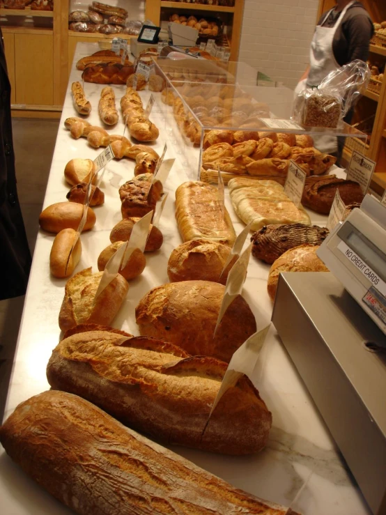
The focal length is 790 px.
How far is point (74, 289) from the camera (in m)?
1.560
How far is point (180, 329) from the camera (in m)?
1.452
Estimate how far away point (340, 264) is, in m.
1.404
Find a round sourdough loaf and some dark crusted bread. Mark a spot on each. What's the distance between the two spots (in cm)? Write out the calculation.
Round sourdough loaf: at (195, 318), depth ≈ 145.2 cm
Dark crusted bread: at (284, 239), depth ≈ 179.5 cm
Difference in the image plane ≈ 25.6 cm
Depth difference = 179.5 - 145.2 = 34.3 cm
Straight-line distance = √(difference in the image plane² + depth difference²) = √(25.6² + 34.3²) = 42.8 cm
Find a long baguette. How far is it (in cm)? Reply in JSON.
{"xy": [161, 389], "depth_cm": 129.1}
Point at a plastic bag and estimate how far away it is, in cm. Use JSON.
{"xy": [332, 96], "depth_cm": 232.9}
